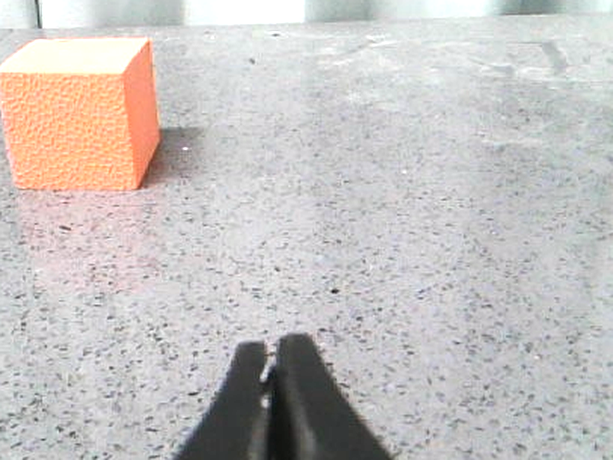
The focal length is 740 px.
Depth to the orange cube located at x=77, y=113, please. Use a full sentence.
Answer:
The camera is separated from the orange cube located at x=77, y=113 by 0.338 m.
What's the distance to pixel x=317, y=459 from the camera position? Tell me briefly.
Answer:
Pixel x=317, y=459 is at a depth of 0.080 m.
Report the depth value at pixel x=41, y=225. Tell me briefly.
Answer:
Pixel x=41, y=225 has a depth from the camera of 0.326 m.
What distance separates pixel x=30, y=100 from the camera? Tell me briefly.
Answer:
Pixel x=30, y=100 is at a depth of 0.335 m.
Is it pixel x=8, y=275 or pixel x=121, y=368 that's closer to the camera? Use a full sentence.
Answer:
Of pixel x=8, y=275 and pixel x=121, y=368, the lower depth value goes to pixel x=121, y=368.
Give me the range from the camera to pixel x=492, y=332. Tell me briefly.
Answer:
The camera's distance to pixel x=492, y=332 comes out to 0.262 m.
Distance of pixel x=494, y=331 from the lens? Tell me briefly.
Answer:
The camera's distance to pixel x=494, y=331 comes out to 0.263 m.
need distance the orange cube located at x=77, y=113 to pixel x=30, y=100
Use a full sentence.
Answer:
The distance from the orange cube located at x=77, y=113 to pixel x=30, y=100 is 0.022 m.
